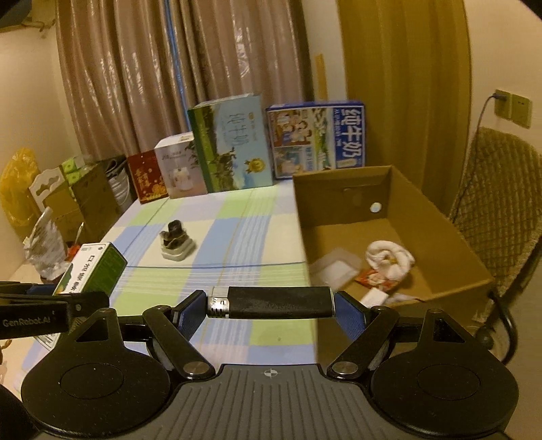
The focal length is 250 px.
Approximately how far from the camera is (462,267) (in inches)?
10.12

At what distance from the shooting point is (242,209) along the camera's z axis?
0.653 metres

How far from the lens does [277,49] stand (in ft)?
4.006

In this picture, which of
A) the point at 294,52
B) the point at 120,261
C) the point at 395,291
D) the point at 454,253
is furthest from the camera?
the point at 294,52

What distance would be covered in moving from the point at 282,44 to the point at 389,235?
4.383 feet

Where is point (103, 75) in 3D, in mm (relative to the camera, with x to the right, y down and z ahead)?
(-1159, -1101, 1213)

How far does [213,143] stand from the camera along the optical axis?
0.659 metres

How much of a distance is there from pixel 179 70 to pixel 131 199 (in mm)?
973

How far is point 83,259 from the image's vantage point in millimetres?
193

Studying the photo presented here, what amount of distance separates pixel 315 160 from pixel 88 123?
72.33 inches

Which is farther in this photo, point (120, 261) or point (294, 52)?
point (294, 52)

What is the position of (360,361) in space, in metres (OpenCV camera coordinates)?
(0.024, 0.035, 0.060)

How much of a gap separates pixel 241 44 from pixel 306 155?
1.022m

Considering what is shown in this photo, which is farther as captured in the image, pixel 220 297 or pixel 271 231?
pixel 271 231

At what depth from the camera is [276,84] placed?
136.1 centimetres

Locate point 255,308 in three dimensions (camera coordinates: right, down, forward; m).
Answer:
(-0.008, 0.040, 0.131)

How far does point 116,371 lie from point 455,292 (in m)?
0.272

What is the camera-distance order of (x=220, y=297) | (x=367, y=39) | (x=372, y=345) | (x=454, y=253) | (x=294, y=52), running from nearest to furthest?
1. (x=372, y=345)
2. (x=220, y=297)
3. (x=454, y=253)
4. (x=367, y=39)
5. (x=294, y=52)

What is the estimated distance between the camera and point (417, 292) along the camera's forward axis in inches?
14.02

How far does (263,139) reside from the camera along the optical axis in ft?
2.150

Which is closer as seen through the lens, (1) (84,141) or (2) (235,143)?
(2) (235,143)

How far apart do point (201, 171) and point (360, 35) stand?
643 mm

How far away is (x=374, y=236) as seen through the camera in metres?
0.491
